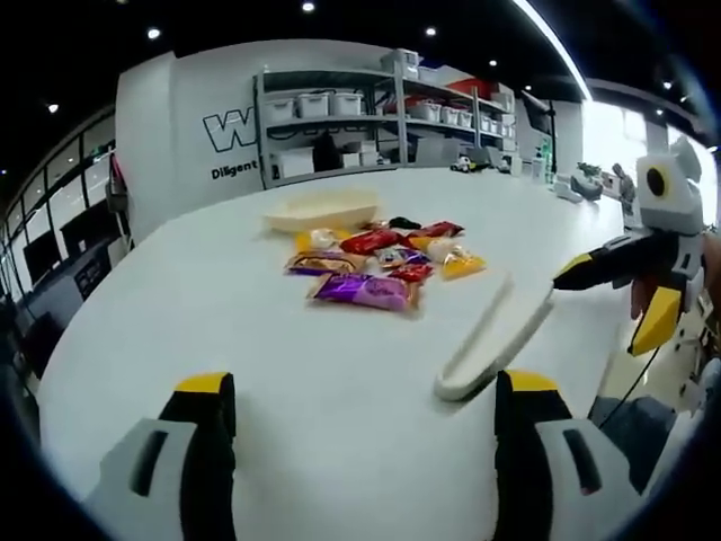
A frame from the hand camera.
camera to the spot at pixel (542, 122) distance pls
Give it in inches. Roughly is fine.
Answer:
~51 inches.
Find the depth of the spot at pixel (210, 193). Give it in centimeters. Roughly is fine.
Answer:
~208 centimeters.
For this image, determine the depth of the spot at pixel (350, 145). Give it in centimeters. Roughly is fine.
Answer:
~251 centimeters.
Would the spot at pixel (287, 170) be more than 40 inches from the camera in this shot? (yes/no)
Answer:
Yes.
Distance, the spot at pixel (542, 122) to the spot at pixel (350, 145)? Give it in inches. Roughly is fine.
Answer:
~82 inches.
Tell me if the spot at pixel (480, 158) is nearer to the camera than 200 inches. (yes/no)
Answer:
Yes.
